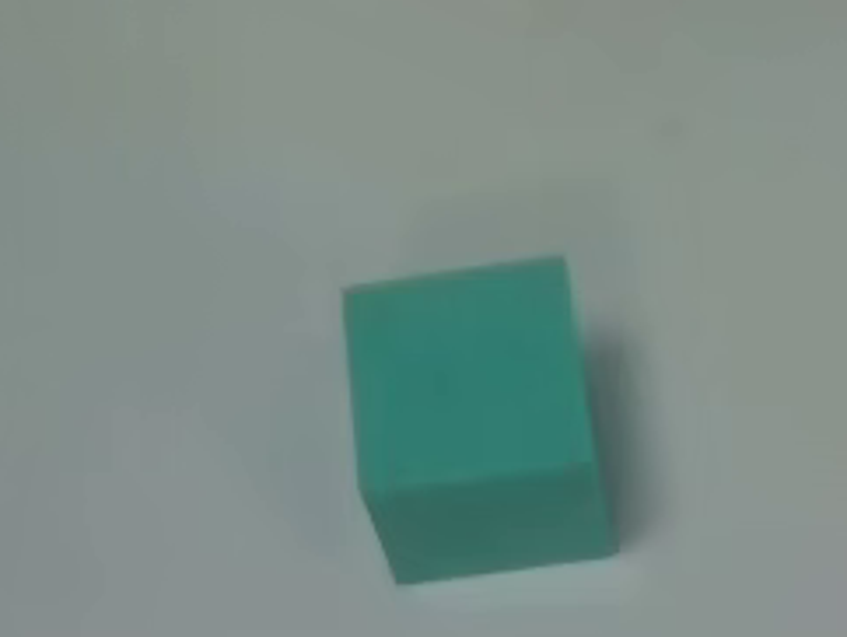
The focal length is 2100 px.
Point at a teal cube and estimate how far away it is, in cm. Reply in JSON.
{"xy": [474, 421], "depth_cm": 34.9}
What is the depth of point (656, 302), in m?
0.395
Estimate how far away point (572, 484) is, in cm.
34.5
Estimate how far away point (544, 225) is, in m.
0.410
